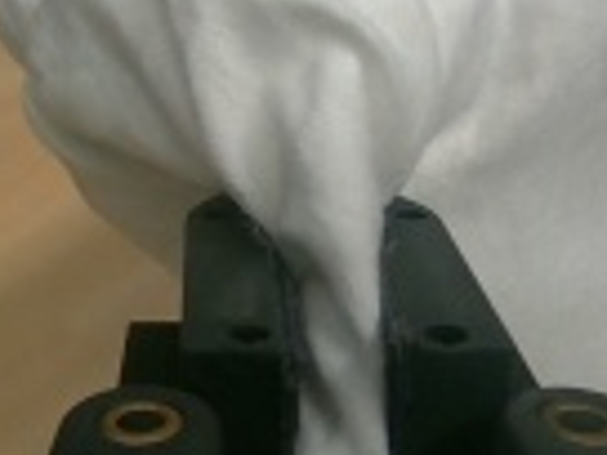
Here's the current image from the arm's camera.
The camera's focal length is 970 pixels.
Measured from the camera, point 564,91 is 0.117 m away.
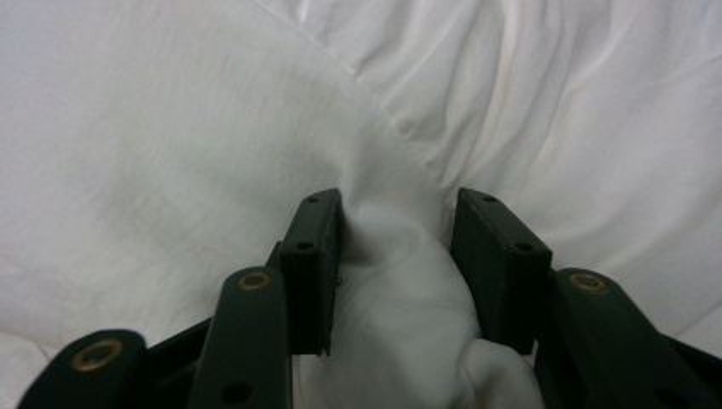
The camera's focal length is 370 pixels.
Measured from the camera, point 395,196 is 0.120 m away.
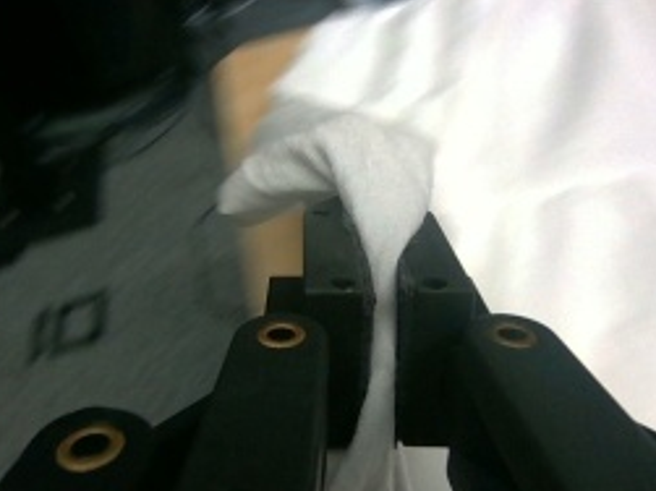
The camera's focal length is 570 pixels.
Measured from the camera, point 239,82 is 0.470 m away.
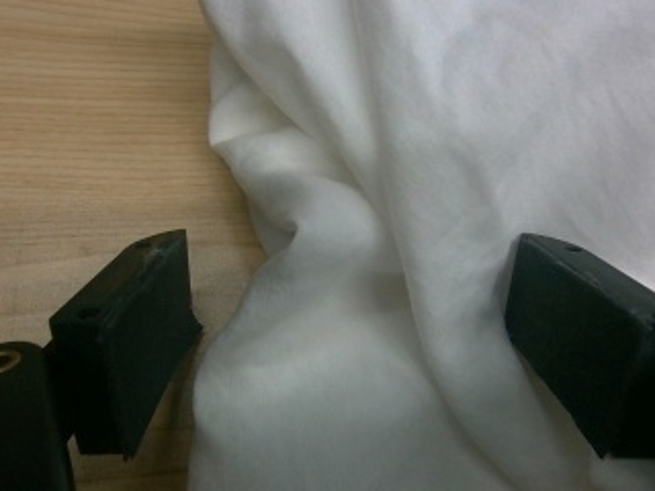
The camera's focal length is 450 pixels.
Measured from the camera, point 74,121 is 0.130 m away.
